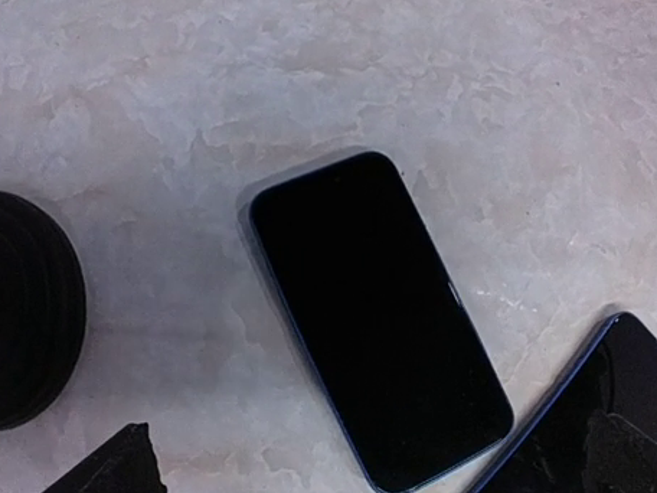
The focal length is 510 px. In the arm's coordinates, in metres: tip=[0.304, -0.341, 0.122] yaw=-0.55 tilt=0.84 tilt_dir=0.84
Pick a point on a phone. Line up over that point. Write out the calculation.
Phone: at (391, 345)
Spot straight below the gripper: (317, 420)
Error right in the image ≈ 0.031 m
Error up in the image ≈ 0.032 m
Image right, in the arm's axes = (cos(yaw), sin(yaw)) = (cos(-0.55), sin(-0.55)) = (0.853, -0.523)
Image up, in the arm's axes = (-sin(yaw), cos(yaw)) = (0.523, 0.853)
Move = error right × image right + error up × image up = 0.031 × (0.853, -0.523) + 0.032 × (0.523, 0.853) = (0.043, 0.011) m
Goal = tip + move = (0.304, -0.341) + (0.043, 0.011) = (0.347, -0.330) m
Length of the move = √(0.043² + 0.011²) = 0.044 m
Lined up before moving (within 0.02 m)? 0.044 ≥ 0.02, so no
